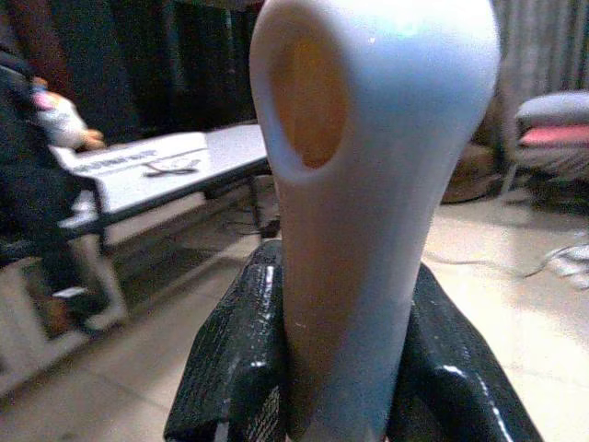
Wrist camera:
If I'm looking through this camera, how far away is point <269, 356>?
A. 6 cm
B. 11 cm
C. 3 cm
A. 6 cm
If I'm looking through this camera, how far away is point <40, 210>?
A. 20 cm
B. 43 cm
B. 43 cm
If I'm looking through this camera, how far away is point <91, 205>?
A. 27 cm
B. 56 cm
B. 56 cm
If I'm looking through this camera, how far away is point <213, 165>?
A. 23 cm
B. 55 cm
C. 84 cm
D. 35 cm
C. 84 cm
If I'm looking through this camera, how far away is point <271, 122>?
A. 11 cm
B. 6 cm
B. 6 cm
